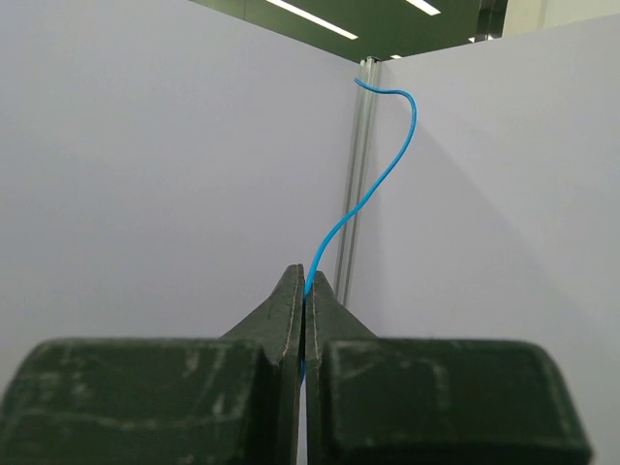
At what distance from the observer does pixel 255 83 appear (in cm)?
67.9

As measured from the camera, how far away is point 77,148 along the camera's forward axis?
0.543 metres

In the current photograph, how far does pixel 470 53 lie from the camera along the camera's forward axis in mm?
653

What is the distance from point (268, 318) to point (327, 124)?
2.388 feet

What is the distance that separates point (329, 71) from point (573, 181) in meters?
0.481

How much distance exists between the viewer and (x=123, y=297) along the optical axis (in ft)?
1.976

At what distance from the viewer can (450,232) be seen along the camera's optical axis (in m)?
0.669

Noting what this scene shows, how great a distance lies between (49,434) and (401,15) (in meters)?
3.555

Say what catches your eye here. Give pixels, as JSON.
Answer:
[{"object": "blue cable", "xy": [389, 168]}]

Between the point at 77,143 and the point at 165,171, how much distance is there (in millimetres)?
126

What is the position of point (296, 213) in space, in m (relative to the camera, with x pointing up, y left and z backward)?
(0.037, 0.029, -0.765)

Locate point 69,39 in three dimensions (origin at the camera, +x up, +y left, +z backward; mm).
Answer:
(268, 336, -521)

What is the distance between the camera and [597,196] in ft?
1.664

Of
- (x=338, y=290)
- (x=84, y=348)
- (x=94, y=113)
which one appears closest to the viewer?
(x=84, y=348)

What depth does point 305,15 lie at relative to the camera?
3254mm

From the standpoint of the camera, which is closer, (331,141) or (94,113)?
(94,113)

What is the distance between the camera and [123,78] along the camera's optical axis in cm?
56.4

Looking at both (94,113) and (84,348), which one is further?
(94,113)
